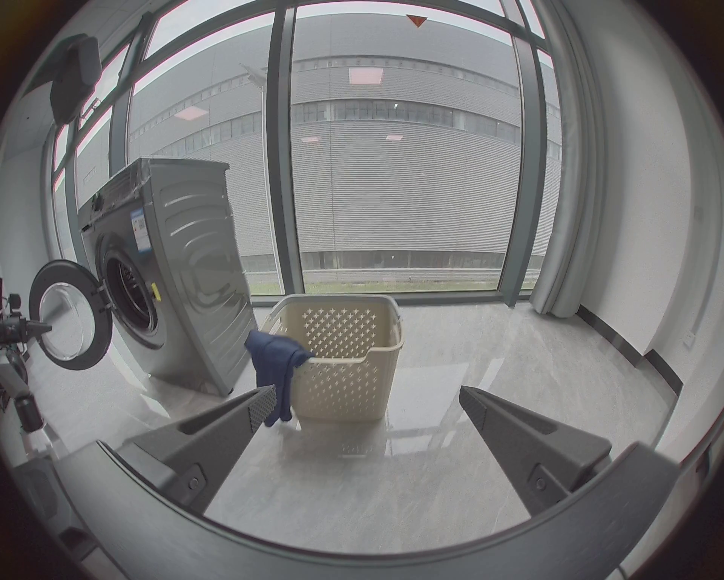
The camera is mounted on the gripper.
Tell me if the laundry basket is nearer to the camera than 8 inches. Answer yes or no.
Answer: no
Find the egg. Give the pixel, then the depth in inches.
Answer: egg not found
